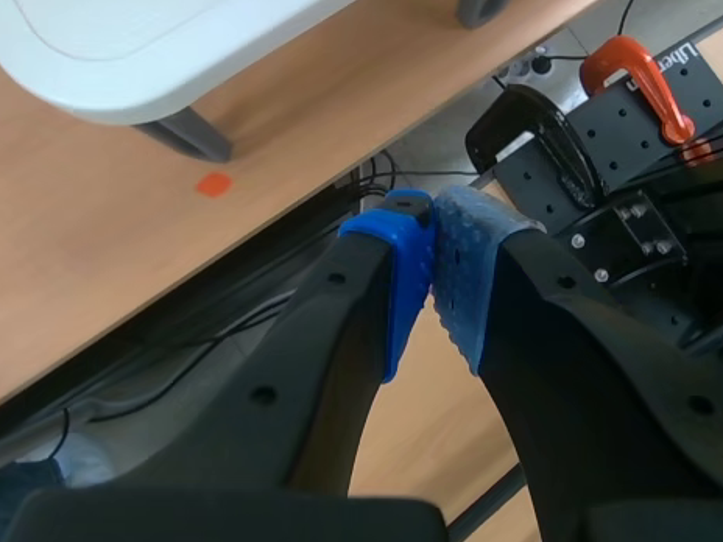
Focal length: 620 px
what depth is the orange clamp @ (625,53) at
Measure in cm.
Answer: 47 centimetres.
